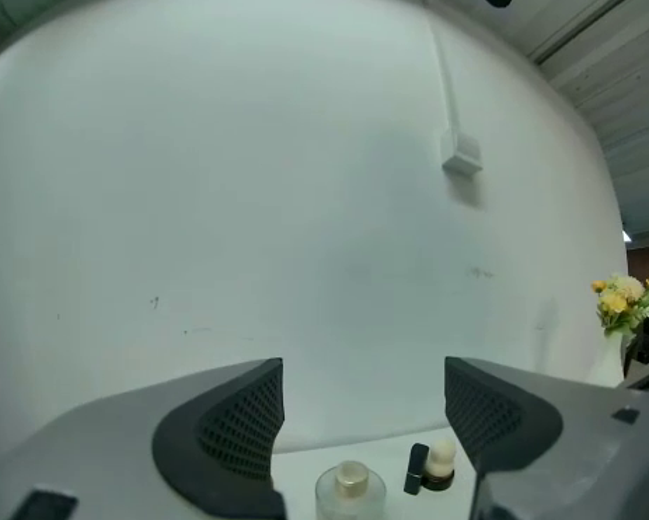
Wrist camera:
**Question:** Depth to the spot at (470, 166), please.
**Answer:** Approximately 35.2 centimeters.

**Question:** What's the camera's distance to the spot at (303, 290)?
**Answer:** It's 31.6 centimeters away.

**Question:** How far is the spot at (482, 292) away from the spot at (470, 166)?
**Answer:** Straight line: 27.3 centimeters.

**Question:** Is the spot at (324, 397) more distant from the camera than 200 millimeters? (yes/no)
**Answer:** Yes

